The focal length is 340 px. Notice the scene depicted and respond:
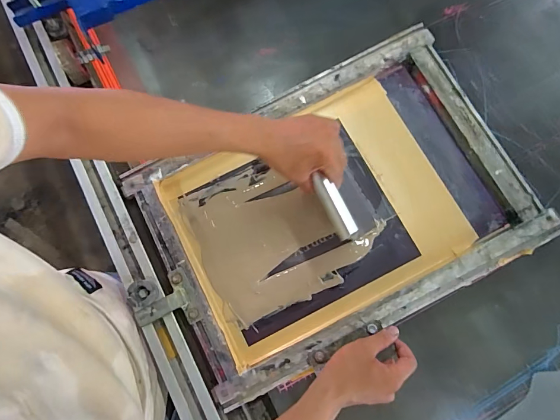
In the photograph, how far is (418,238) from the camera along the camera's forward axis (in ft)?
1.774

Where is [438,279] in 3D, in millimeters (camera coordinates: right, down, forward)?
(231, 102, 501)

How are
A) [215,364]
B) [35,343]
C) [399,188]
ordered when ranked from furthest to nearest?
[399,188], [215,364], [35,343]

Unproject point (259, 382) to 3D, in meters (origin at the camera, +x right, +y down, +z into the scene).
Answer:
(-0.031, 0.254, 0.492)

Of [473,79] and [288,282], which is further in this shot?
[473,79]

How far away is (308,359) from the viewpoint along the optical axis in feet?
1.617

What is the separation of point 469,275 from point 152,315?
1.535ft

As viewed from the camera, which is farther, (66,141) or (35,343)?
(66,141)

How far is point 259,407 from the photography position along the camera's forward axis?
1.786 ft

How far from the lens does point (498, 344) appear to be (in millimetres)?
536

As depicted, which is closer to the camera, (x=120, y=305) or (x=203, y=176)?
(x=120, y=305)

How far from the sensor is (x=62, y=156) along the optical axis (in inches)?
13.23

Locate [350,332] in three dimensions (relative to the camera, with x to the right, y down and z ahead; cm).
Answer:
(10.2, 17.8, 49.2)

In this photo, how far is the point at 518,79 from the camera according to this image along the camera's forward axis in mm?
634

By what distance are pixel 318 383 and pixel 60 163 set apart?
1.383 m

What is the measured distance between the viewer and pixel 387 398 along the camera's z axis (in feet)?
1.378

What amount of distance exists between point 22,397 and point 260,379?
33.6cm

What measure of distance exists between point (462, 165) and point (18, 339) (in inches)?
23.56

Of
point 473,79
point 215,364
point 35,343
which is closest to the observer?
point 35,343

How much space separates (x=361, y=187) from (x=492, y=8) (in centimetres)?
44.8

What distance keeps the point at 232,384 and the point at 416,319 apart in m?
0.309

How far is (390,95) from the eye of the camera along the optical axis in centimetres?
58.8

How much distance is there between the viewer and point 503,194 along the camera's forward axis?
0.526 m
